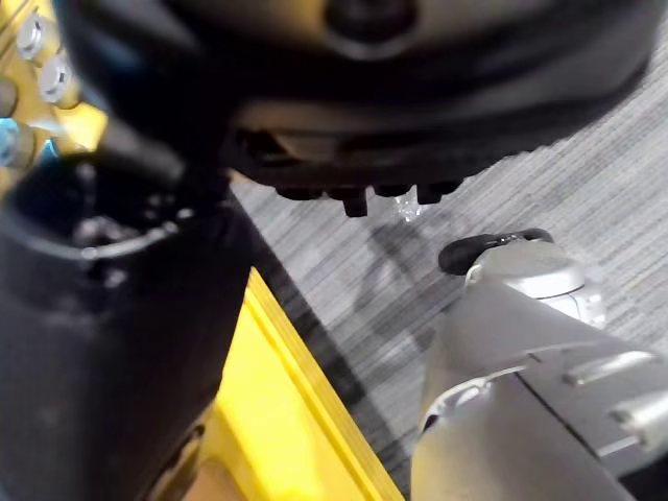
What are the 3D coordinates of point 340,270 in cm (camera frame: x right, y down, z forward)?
(0.2, 3.0, 67.6)

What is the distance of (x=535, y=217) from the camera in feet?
1.862

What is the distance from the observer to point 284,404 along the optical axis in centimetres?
49.5

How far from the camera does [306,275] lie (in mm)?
697

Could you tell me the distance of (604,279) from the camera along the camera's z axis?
0.544 metres

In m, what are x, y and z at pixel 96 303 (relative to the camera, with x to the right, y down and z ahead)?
(-0.035, 0.007, 0.046)

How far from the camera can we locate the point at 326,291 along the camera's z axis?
68.5cm

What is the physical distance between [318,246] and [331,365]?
0.260 metres

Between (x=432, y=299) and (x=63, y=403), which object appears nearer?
(x=63, y=403)

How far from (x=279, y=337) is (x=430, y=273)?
0.316m

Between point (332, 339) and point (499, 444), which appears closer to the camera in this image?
point (499, 444)

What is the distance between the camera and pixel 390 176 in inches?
2.56

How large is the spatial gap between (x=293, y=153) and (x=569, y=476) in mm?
117

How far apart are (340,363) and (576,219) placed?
1.716 feet

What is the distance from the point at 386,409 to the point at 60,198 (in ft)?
2.320

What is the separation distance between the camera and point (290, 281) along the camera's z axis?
2.315 feet

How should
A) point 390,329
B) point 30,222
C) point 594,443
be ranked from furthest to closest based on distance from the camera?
1. point 390,329
2. point 594,443
3. point 30,222

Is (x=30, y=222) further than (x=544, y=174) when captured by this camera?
No

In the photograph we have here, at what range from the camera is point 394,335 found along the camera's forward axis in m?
0.649

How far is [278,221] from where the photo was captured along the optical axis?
71.3cm

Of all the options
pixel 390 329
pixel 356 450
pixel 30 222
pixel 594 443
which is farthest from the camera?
pixel 390 329

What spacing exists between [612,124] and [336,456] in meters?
0.703

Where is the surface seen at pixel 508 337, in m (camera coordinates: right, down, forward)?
(0.089, 0.042, 0.166)
